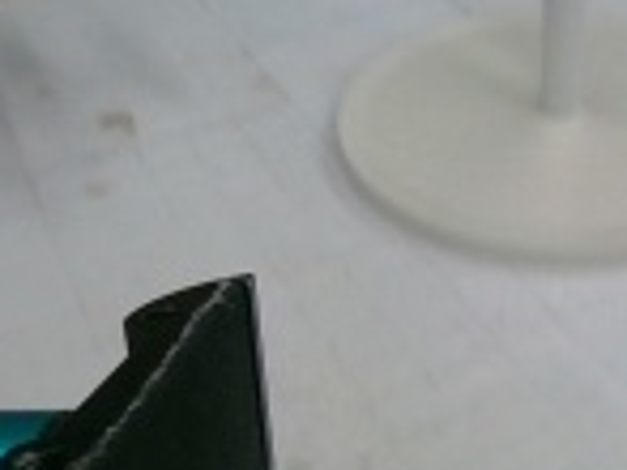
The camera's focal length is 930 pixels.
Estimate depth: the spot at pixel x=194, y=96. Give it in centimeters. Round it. The camera is 49 cm from the spot at pixel x=194, y=96.
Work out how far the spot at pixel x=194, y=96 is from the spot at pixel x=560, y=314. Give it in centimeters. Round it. Roughly 24 cm in a straight line.
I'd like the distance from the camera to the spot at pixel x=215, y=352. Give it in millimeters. It's 91 mm away.
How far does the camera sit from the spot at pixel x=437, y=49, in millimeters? It's roughly 488 mm from the lens.
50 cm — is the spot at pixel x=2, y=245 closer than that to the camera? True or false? true
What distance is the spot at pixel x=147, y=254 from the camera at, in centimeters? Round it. Close to 40 cm.
